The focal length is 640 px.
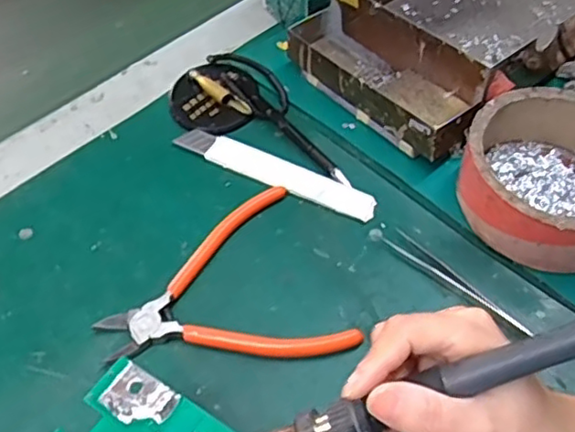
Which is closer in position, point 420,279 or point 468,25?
point 420,279

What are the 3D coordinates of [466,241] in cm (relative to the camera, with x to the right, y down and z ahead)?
(12.2, 1.7, 42.6)

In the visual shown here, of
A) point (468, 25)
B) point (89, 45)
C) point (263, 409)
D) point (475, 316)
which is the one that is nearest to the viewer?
point (475, 316)

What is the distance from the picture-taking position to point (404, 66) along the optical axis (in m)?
0.488

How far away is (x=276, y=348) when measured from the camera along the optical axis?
0.384 m

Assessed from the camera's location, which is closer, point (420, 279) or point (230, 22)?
point (420, 279)

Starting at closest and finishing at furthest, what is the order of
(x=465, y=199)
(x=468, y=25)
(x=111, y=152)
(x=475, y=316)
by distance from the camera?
(x=475, y=316) < (x=465, y=199) < (x=111, y=152) < (x=468, y=25)

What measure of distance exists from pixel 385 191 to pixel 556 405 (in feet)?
0.670

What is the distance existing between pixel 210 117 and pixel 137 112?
0.059 m

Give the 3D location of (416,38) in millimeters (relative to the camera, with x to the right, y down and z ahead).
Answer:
(96, -131, 456)

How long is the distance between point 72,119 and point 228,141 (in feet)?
0.407

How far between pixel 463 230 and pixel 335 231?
0.288ft

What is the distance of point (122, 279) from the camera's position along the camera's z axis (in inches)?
16.68

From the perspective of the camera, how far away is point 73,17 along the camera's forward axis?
2.015 feet

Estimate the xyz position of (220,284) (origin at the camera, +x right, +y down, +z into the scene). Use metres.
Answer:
(-0.041, 0.042, 0.417)

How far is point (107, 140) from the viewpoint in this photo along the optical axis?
49.0 cm

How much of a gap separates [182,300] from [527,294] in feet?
0.712

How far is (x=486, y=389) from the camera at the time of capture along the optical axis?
26.4 centimetres

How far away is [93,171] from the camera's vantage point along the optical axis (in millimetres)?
473

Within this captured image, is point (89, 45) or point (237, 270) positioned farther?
point (89, 45)

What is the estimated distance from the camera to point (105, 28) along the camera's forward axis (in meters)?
0.611

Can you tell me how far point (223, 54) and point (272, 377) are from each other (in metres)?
0.267

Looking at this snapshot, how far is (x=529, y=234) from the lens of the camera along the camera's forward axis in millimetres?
383
